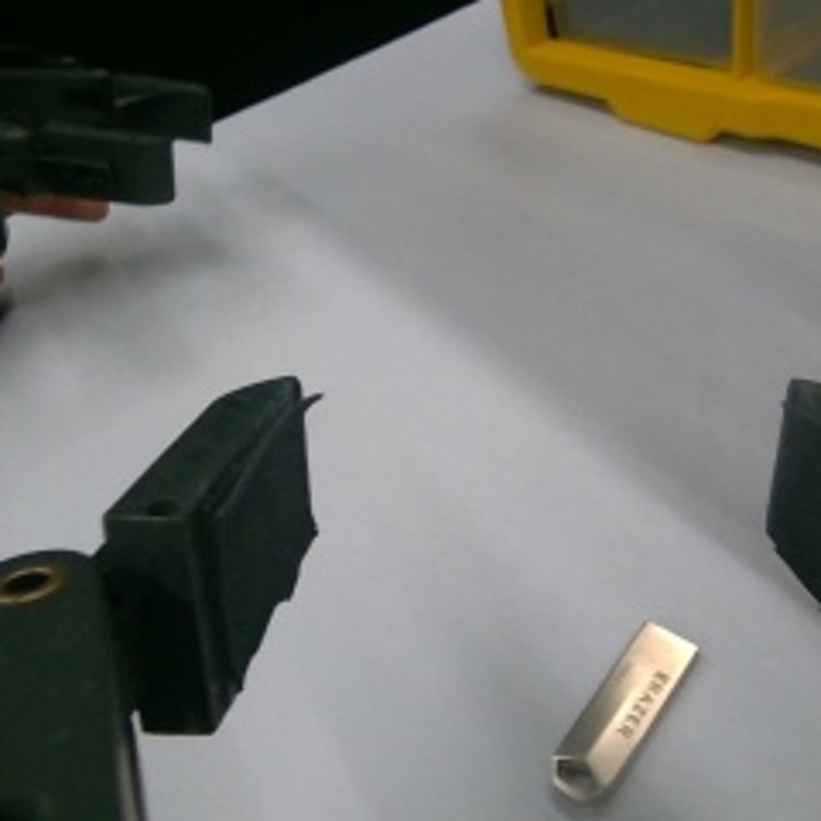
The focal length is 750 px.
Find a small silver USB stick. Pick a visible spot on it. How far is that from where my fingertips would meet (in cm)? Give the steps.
Where the fingertips would meet: at (539, 453), depth ≈ 11.2 cm
Small silver USB stick: at (627, 709), depth ≈ 14.6 cm
Forward = object depth - fingertip depth = 14.6 - 11.2 = 3.4 cm
Right of the fingertips ≈ 2.0 cm
Down from the fingertips ≈ 5.2 cm
Total distance = √(forward² + right² + down²) = √(3.4² + 2.0² + 5.2²) = 6.5 cm
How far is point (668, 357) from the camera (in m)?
0.22
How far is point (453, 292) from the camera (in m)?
0.27
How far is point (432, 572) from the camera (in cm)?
18.1
